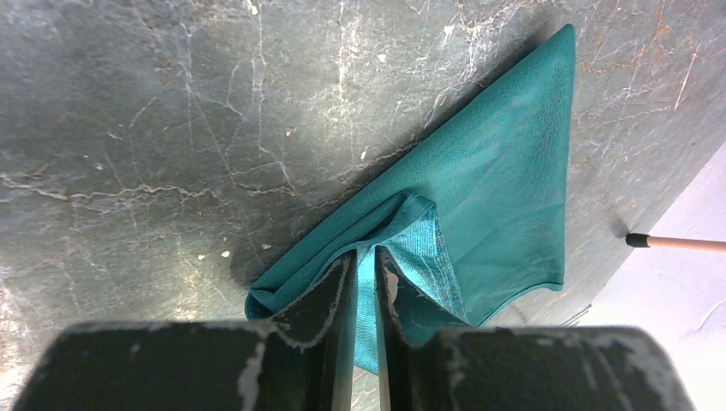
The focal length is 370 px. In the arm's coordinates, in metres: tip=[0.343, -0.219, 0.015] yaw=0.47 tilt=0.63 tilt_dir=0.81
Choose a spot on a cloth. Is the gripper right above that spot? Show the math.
Cloth: pixel (462, 207)
Where the gripper would land: (354, 242)
Offset right in the picture ≈ 0.061 m
Offset up in the picture ≈ -0.006 m, after correcting for the viewing angle (in raw pixels, the point is above the landing spot)
Picture right, in the arm's axes = (cos(yaw), sin(yaw)) = (cos(0.47), sin(0.47)) = (0.892, 0.453)
Picture up, in the arm's axes = (-sin(yaw), cos(yaw)) = (-0.453, 0.892)
Move = offset right · picture right + offset up · picture up = 0.061 · (0.892, 0.453) + (-0.006) · (-0.453, 0.892) = (0.057, 0.022) m
Goal = tip + move = (0.343, -0.219) + (0.057, 0.022) = (0.400, -0.197) m
Distance to move = √(0.057² + 0.022²) = 0.061 m
Lined up (within 0.02 m)? 0.061 ≥ 0.02, so no
